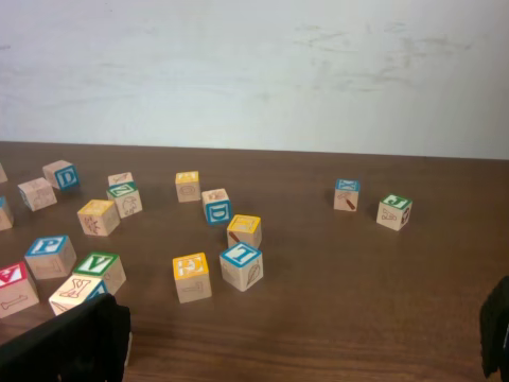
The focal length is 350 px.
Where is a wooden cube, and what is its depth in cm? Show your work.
Position in the image: (11, 293)
Opposite edges: (1, 268), (18, 310)
Size in the image = √((18 − 1)² + (310 − 268)²) = 45 px
Real size ≈ 4.2 cm
Depth = focal length × real size / size in the image = 350 × 4.2 / 45 = 32.7 cm
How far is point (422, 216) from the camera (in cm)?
45.1
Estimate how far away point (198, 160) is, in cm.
60.0
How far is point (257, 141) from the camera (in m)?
0.639
